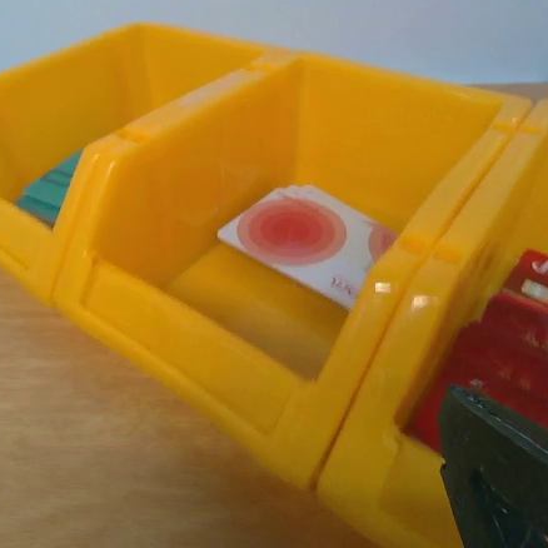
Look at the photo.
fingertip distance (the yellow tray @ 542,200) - 194 mm
